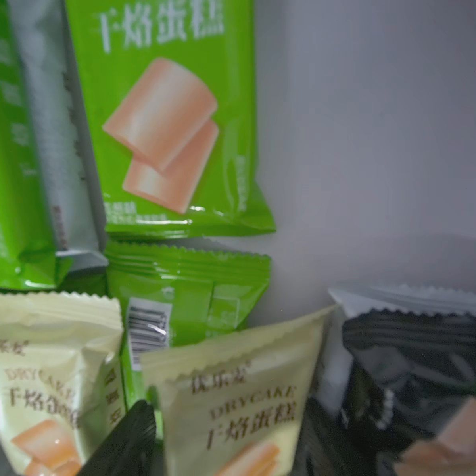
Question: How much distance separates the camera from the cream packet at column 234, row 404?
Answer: approximately 0.073 meters

